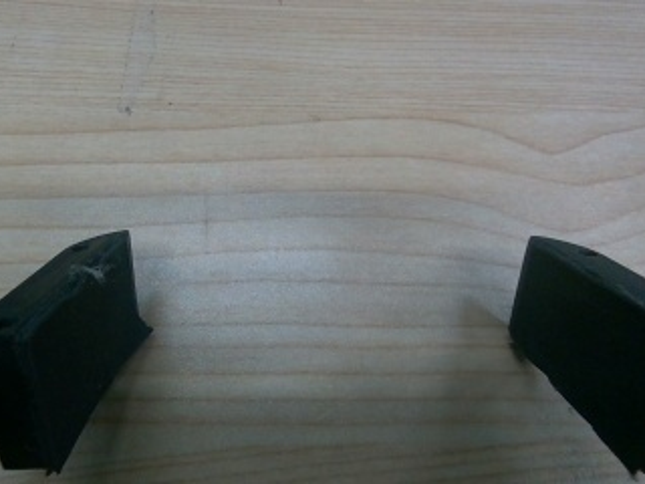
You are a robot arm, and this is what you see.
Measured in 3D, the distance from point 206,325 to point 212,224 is 27 millimetres.
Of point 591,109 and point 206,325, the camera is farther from point 591,109.
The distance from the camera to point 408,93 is 137 millimetres.
